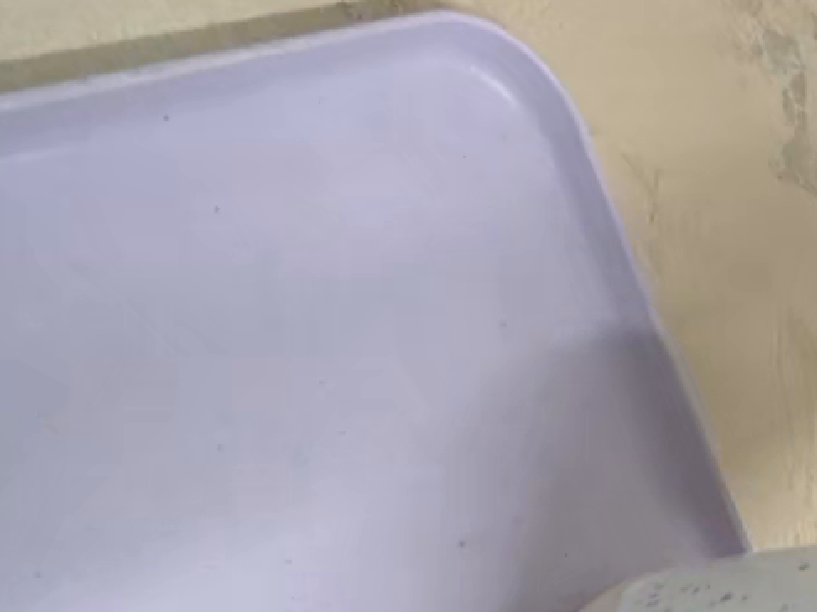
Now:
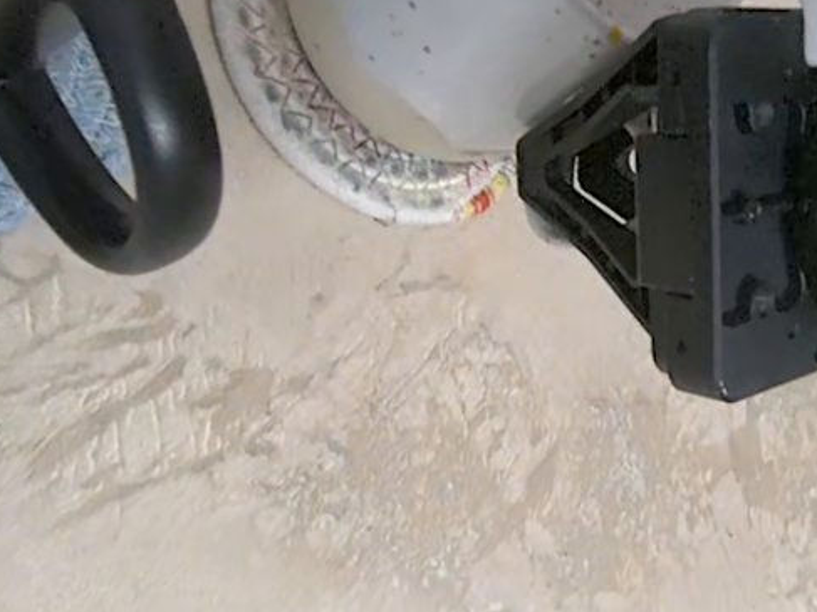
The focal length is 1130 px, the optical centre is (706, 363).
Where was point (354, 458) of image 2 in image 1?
out of view
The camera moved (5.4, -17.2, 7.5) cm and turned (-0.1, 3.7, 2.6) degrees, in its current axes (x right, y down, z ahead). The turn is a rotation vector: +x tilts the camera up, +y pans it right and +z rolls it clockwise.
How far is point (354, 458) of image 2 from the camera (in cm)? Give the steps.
In image 1: out of view, so can't triangulate
Depth by eye: about 29.3 cm
